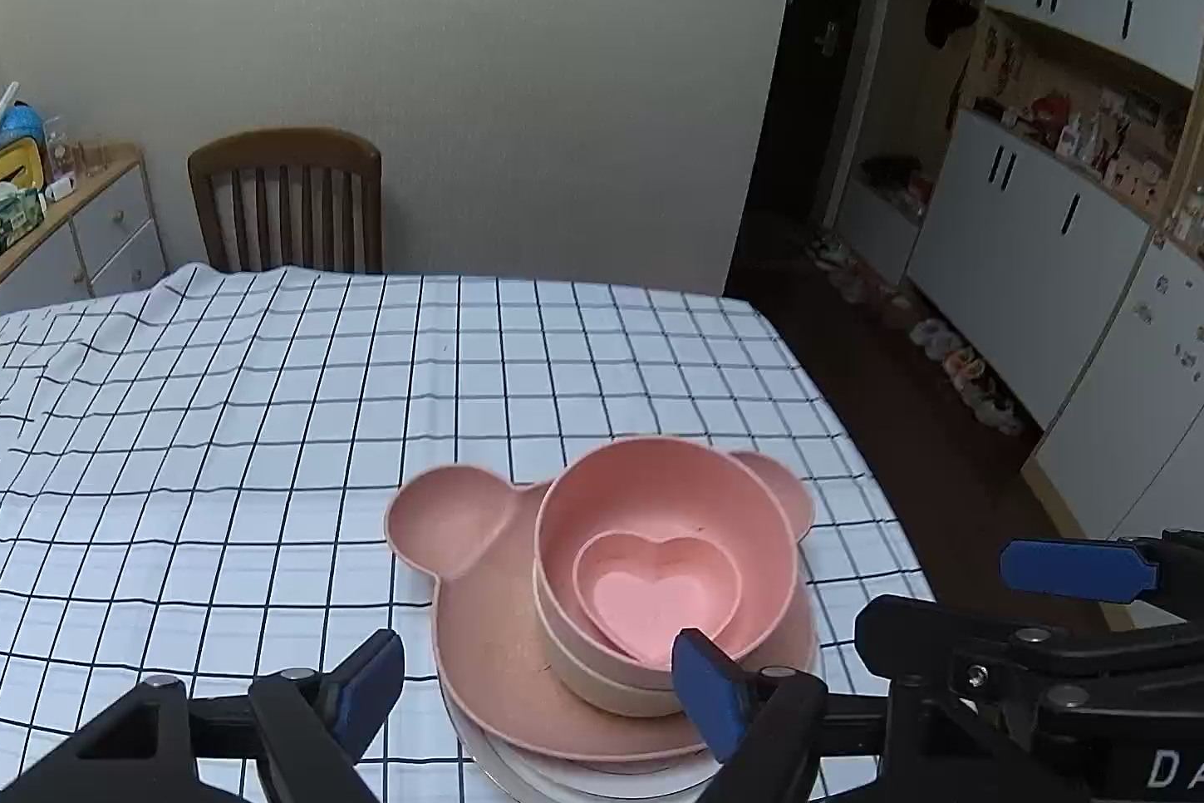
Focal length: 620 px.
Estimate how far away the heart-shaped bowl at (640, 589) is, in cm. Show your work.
Real span ≈ 7.4 cm
Edge pixels: (579, 597), (738, 605)
Span in pixels = √((738 − 579)² + (605 − 597)²) = 159 px
Depth = focal length × real span ÷ span in pixels = 620 × 7.4 ÷ 159 = 28.9 cm
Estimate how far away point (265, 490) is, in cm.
40.4
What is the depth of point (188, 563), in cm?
35.6
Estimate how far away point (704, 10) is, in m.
0.89
